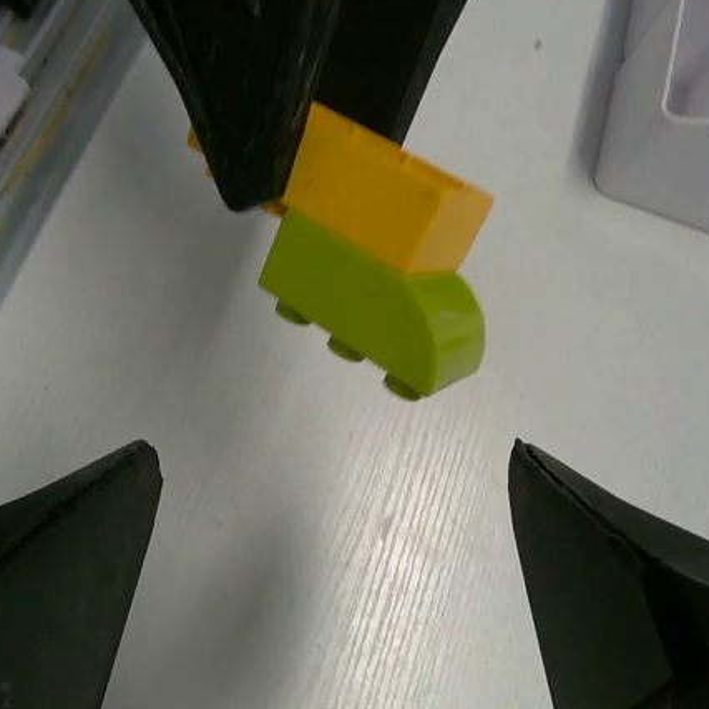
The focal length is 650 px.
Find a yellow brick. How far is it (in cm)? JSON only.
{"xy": [402, 210], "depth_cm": 12.8}
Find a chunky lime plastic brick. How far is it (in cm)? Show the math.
Position in the image: (417, 326)
Edge pixels: (264, 269), (482, 356)
Size in the image = √((482 - 264)² + (356 - 269)²) = 235 px
True size ≈ 5.2 cm
Depth = focal length × true size / size in the image = 650 × 5.2 / 235 = 14.4 cm
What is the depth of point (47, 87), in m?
0.34
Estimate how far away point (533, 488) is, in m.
0.13
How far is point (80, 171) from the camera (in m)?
0.33
